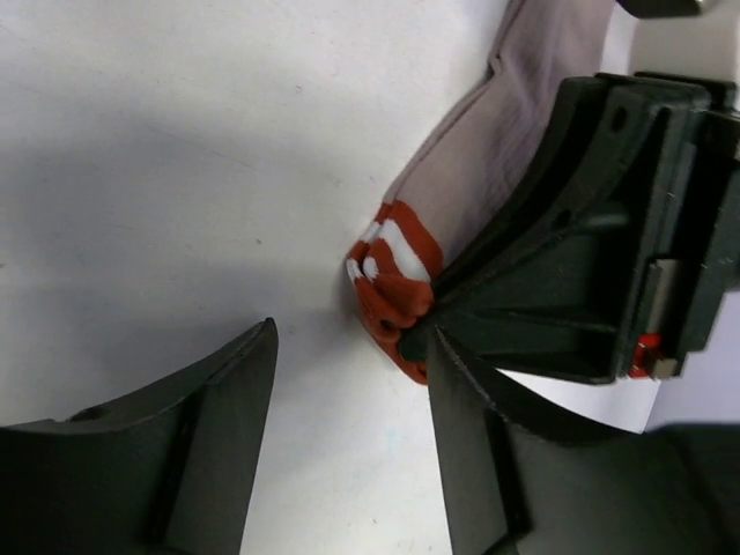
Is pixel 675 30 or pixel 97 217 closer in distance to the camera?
pixel 97 217

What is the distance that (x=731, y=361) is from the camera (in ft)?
2.048

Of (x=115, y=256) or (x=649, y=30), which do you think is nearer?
(x=115, y=256)

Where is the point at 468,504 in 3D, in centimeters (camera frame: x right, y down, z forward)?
(2.0, 4.4, 8.8)

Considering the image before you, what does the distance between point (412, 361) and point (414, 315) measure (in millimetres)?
23

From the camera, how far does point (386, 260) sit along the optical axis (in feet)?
0.574

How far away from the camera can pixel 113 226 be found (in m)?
0.113

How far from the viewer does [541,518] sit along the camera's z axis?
0.059 metres

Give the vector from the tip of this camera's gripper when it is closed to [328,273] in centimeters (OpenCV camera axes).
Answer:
(-0.8, -2.0, 1.6)

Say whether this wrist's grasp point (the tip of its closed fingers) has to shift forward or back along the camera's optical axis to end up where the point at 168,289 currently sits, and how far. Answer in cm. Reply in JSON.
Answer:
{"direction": "back", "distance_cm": 2.3}

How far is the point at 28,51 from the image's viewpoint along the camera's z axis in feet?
0.305

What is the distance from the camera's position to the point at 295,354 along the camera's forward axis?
165 mm

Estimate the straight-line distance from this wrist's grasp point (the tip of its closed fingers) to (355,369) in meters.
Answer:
0.045

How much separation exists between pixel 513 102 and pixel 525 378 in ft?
0.613

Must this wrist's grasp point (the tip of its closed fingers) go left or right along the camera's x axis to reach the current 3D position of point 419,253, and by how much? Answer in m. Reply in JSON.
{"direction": "right", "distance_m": 0.027}

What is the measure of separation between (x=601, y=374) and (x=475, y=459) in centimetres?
10.5

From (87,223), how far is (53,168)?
14 millimetres

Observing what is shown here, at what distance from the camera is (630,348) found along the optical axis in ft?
0.512

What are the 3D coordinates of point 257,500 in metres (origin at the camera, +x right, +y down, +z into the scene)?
(-0.043, 0.084, 0.172)

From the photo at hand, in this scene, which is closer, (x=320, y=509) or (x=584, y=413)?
(x=320, y=509)

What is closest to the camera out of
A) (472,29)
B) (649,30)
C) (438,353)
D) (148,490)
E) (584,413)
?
(148,490)

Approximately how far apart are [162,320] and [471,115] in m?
0.146

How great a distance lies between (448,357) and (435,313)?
5.6cm

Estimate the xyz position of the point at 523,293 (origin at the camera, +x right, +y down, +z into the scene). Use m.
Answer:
(0.055, 0.004, 0.160)

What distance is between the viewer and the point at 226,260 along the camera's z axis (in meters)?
0.136

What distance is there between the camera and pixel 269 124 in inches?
5.26

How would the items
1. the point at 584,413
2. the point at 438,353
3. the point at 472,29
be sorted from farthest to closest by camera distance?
the point at 584,413
the point at 472,29
the point at 438,353
